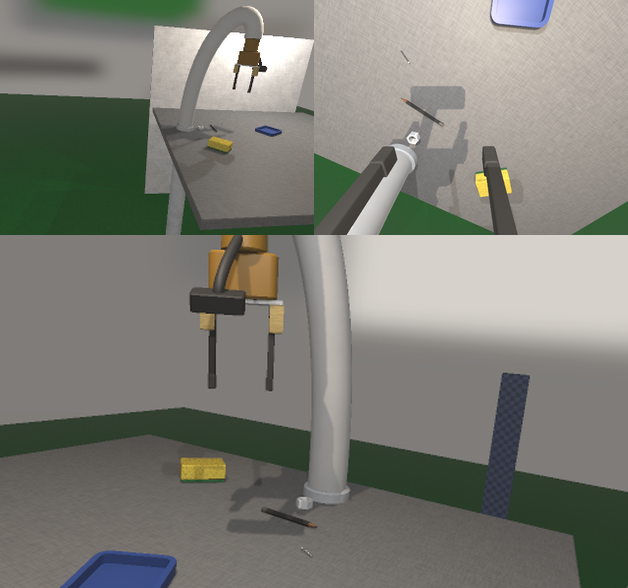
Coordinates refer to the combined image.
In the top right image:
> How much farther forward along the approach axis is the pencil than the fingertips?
20.8 centimetres
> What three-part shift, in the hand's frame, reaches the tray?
right: 11.5 centimetres, up: 14.6 centimetres, forward: 20.5 centimetres
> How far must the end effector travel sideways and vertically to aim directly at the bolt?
left: 9.8 centimetres, up: 5.9 centimetres
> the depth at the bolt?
29.3 centimetres
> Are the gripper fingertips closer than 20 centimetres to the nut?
no
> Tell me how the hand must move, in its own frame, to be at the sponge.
right: 6.0 centimetres, down: 23.4 centimetres, forward: 17.3 centimetres
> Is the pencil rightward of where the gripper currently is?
no
